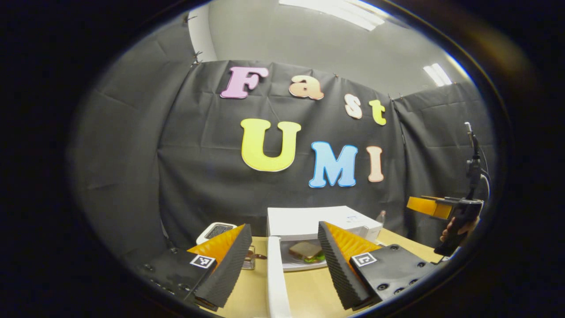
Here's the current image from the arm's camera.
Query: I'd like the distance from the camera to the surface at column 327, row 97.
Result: 35.8 in
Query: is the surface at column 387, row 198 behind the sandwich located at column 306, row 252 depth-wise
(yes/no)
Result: yes
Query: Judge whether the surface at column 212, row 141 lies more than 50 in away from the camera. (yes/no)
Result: no
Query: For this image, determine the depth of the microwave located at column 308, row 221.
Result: 19.1 in
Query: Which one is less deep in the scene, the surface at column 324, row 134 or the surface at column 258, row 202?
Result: the surface at column 258, row 202
